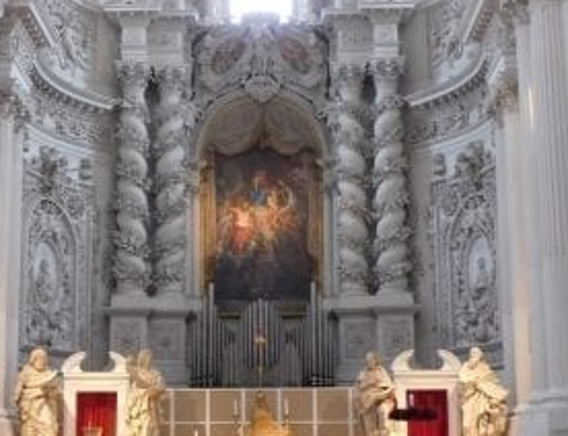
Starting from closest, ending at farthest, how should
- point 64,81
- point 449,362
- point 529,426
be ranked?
point 529,426 → point 449,362 → point 64,81

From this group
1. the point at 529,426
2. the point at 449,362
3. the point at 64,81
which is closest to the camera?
the point at 529,426

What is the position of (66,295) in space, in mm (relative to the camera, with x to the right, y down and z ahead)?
(-4824, 1713, 28158)

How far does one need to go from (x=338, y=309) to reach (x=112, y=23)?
28.8 ft

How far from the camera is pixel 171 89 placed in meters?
30.0

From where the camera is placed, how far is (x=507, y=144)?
76.5ft

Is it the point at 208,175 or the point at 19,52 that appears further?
the point at 208,175

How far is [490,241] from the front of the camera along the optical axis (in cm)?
2725

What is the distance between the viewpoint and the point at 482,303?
90.0 feet

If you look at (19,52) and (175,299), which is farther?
(175,299)

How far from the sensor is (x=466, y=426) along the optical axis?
21.7m

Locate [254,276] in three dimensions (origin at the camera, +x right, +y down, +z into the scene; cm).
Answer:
(-71, 139, 3028)

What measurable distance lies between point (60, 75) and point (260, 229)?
20.0 ft

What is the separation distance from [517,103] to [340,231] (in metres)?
7.91

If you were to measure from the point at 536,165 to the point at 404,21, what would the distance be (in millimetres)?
11749

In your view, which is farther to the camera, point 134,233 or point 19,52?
point 134,233

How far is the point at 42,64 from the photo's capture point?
1064 inches

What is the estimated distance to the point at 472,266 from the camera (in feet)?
91.7

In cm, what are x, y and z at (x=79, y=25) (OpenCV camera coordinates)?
(-484, -455, 2984)

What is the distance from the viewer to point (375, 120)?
29.9m

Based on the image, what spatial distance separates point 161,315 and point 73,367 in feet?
19.2

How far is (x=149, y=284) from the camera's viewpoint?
29.2 metres

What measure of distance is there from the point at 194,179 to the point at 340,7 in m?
5.40
